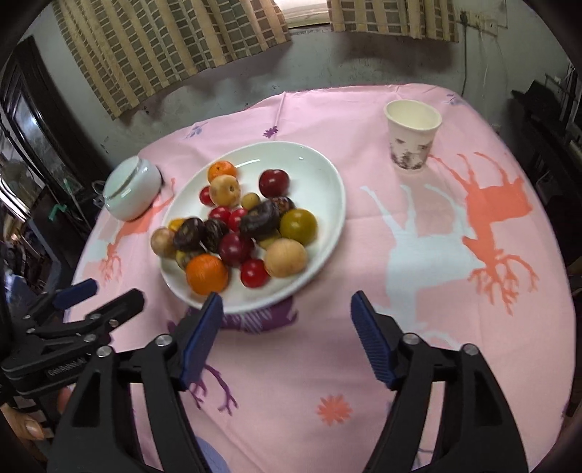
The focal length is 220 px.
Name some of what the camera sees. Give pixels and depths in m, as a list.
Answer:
- upright paper cup (413, 136): 0.206 m

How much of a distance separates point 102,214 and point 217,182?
40.8 centimetres

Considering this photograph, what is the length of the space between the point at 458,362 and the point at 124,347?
38.2 centimetres

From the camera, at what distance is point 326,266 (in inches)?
9.27

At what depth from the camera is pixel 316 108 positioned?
38.0cm

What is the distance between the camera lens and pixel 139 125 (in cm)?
89.2

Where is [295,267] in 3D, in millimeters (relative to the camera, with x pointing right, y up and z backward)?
(6, -25, -195)

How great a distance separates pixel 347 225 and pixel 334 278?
0.066m

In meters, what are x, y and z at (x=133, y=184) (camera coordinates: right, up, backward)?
(-0.289, 0.101, -0.337)

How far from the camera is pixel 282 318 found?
219 millimetres

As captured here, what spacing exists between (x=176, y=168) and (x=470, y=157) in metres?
0.533

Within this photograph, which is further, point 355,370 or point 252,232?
point 252,232

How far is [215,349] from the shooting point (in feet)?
0.711

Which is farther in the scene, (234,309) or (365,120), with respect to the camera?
(365,120)

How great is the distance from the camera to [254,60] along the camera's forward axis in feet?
2.220

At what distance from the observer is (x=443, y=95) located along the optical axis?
317 millimetres

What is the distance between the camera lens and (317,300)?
8.65 inches

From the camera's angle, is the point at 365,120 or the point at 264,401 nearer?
the point at 264,401
